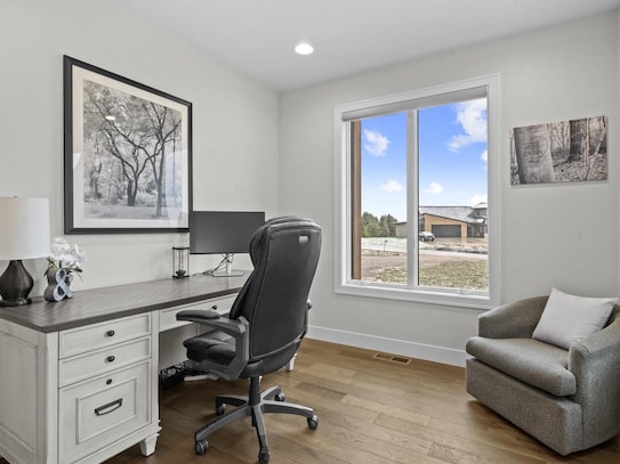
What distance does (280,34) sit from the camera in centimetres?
293

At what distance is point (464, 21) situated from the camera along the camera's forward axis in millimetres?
2648

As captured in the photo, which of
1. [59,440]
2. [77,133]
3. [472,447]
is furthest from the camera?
[77,133]

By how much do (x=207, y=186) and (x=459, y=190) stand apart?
231 centimetres

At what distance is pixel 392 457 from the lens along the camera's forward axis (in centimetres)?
187

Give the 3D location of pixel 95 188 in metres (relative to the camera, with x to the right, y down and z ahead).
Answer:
(-1.42, -0.29, 2.46)

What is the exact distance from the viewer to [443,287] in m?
3.29

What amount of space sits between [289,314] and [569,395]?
5.04ft

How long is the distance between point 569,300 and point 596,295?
39 centimetres

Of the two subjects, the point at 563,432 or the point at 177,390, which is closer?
the point at 563,432

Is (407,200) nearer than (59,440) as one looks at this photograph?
No

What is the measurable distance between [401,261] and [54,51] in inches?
123

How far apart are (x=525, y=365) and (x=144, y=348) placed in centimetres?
211

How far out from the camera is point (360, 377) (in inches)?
113

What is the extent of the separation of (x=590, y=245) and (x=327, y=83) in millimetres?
2853

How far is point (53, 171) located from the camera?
225 centimetres

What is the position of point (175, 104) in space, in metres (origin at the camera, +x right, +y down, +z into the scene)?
(-1.09, -1.04, 2.97)

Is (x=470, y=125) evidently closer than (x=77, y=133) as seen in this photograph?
No

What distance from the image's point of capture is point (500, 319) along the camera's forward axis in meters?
2.48

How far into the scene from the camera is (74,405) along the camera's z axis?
1.67 meters

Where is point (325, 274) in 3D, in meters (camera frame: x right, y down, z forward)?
(0.18, 0.46, 3.87)

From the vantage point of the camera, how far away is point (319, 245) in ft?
6.61

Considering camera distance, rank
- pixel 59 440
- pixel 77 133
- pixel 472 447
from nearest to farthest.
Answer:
1. pixel 59 440
2. pixel 472 447
3. pixel 77 133
